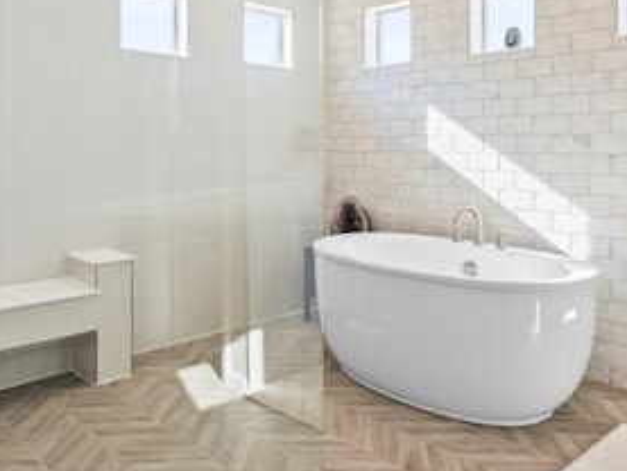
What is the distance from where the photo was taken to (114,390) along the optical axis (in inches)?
72.6

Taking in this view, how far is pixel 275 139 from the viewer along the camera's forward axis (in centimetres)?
214

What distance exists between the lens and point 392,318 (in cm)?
299

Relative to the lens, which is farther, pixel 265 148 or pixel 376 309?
pixel 376 309

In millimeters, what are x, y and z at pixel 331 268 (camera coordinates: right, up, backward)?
(96, -143, -3045)

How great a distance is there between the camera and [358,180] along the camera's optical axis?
4.40 m

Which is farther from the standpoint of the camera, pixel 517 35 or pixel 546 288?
pixel 517 35

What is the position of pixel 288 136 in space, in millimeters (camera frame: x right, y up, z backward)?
(-84, 357, -2172)

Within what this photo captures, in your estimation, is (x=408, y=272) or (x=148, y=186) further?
(x=408, y=272)

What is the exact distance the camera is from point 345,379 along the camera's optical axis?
11.3 feet

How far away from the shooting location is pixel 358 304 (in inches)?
122

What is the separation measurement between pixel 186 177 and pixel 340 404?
1664mm

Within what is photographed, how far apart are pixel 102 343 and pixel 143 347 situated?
5.0 inches

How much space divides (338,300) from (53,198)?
172 centimetres

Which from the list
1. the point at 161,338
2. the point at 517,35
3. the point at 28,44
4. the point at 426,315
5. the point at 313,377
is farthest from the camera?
the point at 517,35

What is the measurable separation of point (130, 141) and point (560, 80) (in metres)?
2.43

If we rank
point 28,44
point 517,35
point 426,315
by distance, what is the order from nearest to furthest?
point 28,44 < point 426,315 < point 517,35

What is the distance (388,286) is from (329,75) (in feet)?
6.61

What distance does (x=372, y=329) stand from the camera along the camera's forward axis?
3095 mm

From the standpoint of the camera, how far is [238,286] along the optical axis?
2160 mm

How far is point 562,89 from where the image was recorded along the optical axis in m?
3.22

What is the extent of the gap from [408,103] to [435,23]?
0.55m

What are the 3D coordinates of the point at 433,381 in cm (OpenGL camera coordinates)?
(56, -65, -294)
